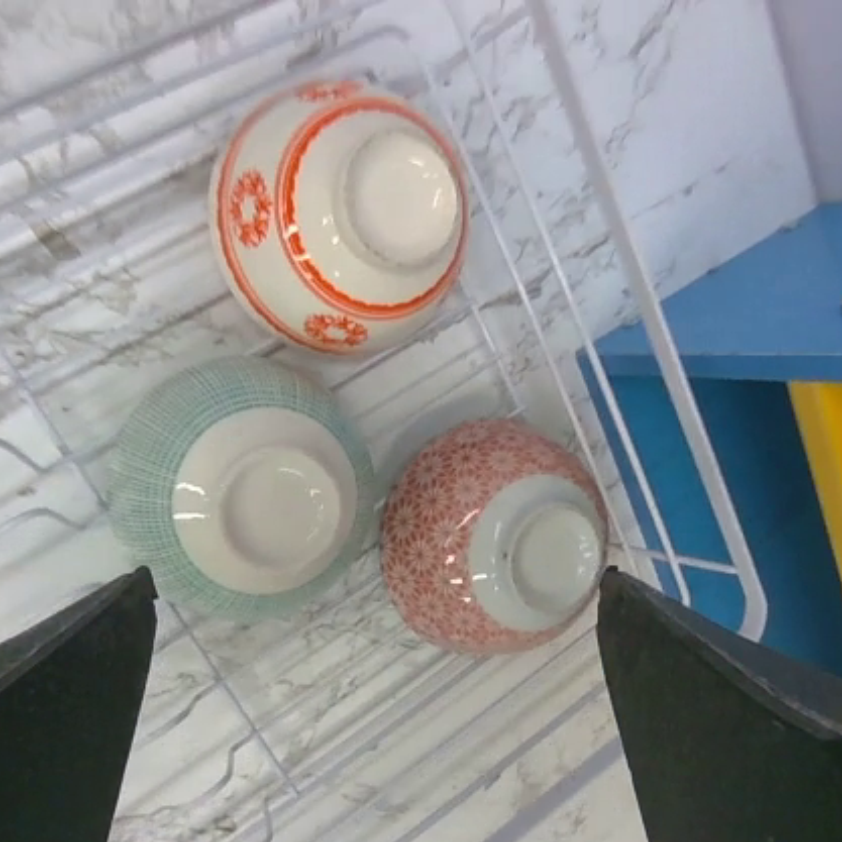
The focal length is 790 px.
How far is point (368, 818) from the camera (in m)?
0.416
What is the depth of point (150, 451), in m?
0.291
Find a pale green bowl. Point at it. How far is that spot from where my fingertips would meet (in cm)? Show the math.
Where the fingertips would meet: pixel (374, 597), depth ≈ 14.9 cm
Pale green bowl: pixel (211, 392), depth ≈ 29.6 cm
Forward = object depth − fingertip depth = 29.6 − 14.9 = 14.7 cm
Right of the fingertips ≈ -6.3 cm
Down from the fingertips ≈ -5.6 cm
Distance = √(forward² + right² + down²) = √(14.7² + (-6.3)² + (-5.6)²) = 16.9 cm
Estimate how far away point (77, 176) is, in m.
0.317
